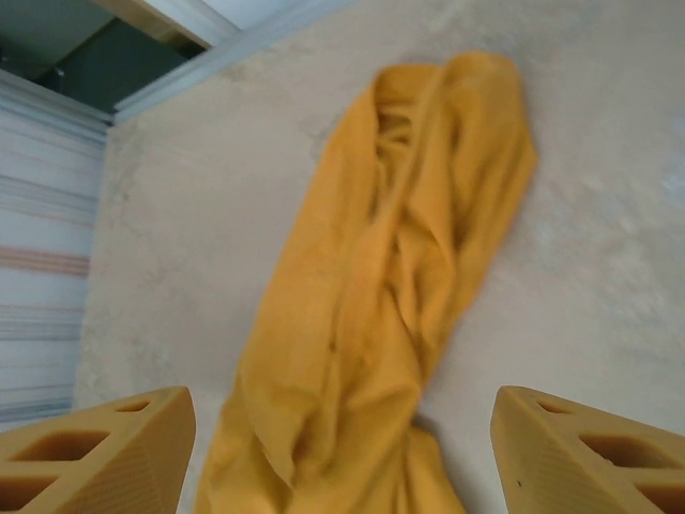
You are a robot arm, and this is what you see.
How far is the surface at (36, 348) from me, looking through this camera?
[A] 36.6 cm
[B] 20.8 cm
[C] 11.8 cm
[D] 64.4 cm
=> D
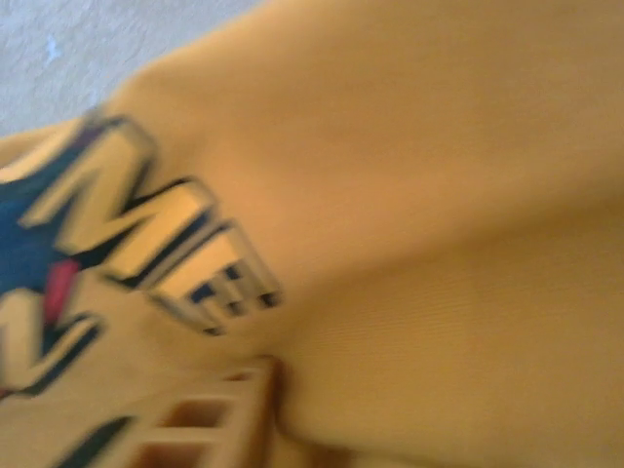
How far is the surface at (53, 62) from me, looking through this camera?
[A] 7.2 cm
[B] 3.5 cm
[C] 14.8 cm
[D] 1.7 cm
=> C
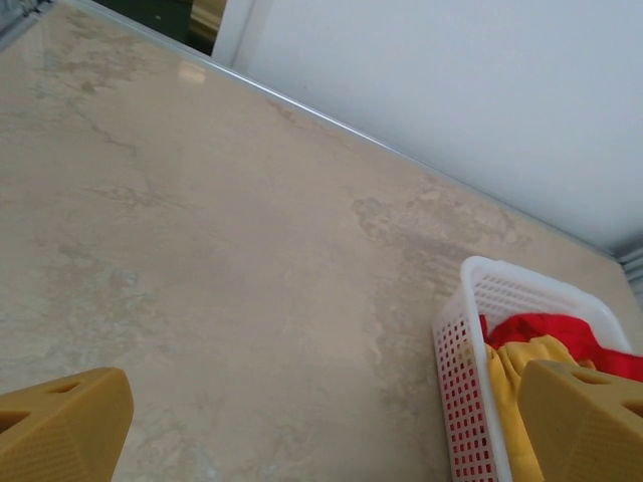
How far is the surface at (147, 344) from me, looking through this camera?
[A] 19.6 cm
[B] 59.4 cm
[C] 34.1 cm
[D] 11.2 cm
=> C
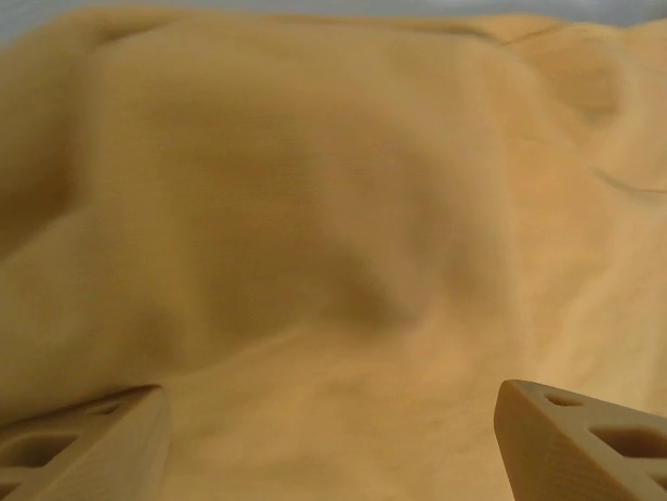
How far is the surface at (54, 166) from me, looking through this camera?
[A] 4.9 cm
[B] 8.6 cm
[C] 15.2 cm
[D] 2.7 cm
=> B
